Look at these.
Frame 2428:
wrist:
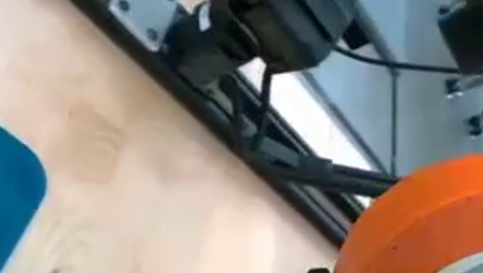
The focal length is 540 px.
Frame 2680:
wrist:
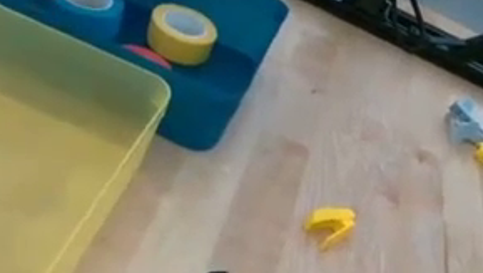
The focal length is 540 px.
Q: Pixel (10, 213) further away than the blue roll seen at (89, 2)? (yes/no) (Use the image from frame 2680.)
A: No.
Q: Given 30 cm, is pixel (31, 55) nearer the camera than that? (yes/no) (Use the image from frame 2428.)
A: No.
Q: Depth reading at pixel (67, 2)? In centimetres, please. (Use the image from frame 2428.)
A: 42.9
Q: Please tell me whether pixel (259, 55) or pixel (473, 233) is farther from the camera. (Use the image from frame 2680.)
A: pixel (259, 55)
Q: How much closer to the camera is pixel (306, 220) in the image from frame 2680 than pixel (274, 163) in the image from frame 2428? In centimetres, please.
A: 9.9
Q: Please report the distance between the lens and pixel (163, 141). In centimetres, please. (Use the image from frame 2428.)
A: 45.5
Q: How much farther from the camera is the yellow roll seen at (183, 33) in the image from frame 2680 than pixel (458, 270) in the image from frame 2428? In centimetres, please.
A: 43.2
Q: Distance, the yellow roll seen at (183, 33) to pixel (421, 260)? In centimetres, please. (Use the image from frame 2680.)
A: 29.2
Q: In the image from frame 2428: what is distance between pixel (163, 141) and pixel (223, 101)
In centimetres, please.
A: 7.7
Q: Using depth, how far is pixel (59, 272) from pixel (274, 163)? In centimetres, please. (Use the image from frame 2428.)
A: 24.1
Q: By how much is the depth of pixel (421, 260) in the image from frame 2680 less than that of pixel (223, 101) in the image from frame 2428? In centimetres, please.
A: 7.0
